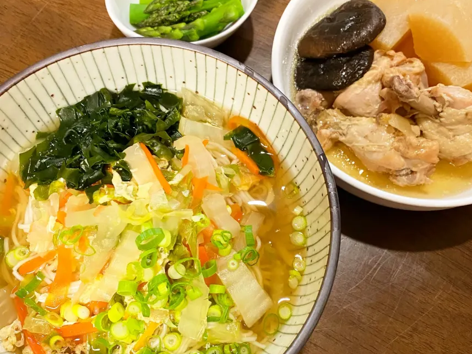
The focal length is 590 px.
In this image, the depth of the shiitake mushroom @ (343, 30) is roughly 36.9 cm.
The camera's distance to the asparagus spear @ (174, 12) comes out to 39.6 cm.
The shredded cabbage @ (244, 290) sits 30.0 cm from the camera.
Of point (215, 341) and point (396, 140), the one with the larger depth is point (396, 140).
